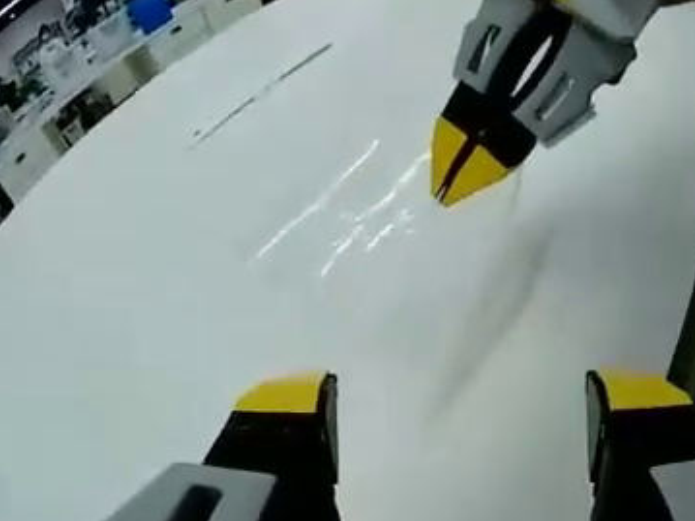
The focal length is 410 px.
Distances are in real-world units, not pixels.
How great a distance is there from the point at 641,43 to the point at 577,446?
459 mm

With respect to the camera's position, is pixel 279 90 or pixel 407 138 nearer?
pixel 407 138

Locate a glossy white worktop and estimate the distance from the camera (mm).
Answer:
[175, 301], 349 mm

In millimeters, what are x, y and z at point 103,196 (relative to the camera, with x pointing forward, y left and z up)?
(572, 401, 78)

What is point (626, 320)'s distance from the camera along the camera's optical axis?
0.193 meters

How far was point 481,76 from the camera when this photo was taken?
0.598 feet

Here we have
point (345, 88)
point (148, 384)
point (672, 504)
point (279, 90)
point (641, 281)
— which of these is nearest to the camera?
point (672, 504)

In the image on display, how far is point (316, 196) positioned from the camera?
36.6 centimetres

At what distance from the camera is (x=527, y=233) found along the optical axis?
10.13 inches

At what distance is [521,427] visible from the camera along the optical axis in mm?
187

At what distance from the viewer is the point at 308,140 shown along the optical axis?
17.02 inches

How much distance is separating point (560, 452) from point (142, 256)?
0.420m

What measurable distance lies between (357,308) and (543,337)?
0.395 ft

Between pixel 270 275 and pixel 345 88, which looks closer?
pixel 270 275

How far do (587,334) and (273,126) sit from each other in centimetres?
42.1

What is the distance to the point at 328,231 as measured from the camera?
33.1cm

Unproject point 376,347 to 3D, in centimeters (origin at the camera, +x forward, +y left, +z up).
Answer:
(25.1, -1.6, -5.4)

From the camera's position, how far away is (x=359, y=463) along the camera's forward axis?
0.210m
